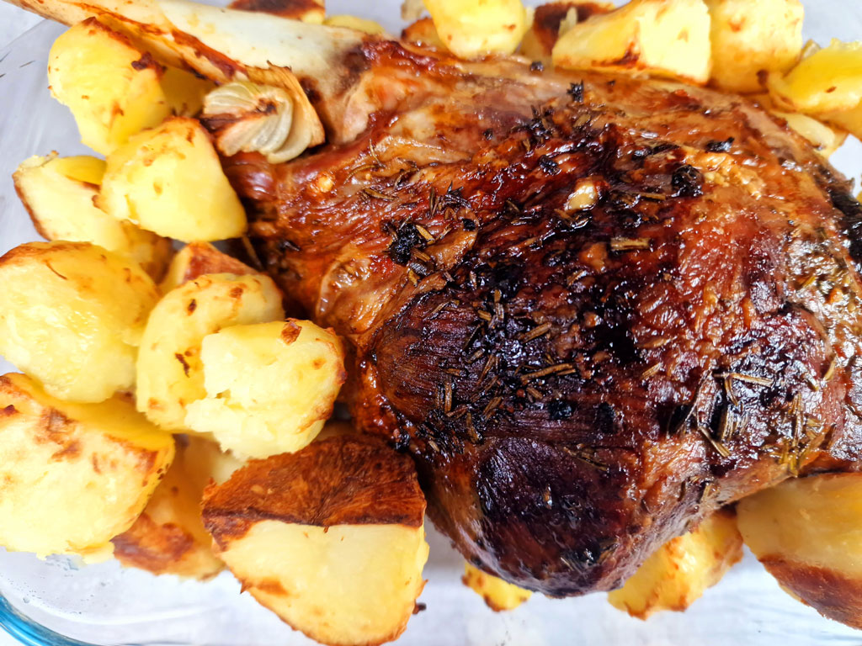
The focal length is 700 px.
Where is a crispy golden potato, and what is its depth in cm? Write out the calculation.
Position in the image: (186, 336)
Endpoints: (138, 408), (247, 276)
Span in the image = √((247 − 138)² + (408 − 276)²) = 171 px
Actual span ≈ 5.0 cm
Distance = focal length × actual span / span in the image = 700 × 5.0 / 171 = 20.5 cm
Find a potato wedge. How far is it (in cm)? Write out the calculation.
Position in the image: (268, 386)
Endpoints: (192, 429), (340, 345)
Span in the image = √((340 − 192)² + (429 − 345)²) = 170 px
Actual span ≈ 4.9 cm
Distance = focal length × actual span / span in the image = 700 × 4.9 / 170 = 20.2 cm
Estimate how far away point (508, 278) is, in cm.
19.6
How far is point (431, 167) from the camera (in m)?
0.218
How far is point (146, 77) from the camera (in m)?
0.222
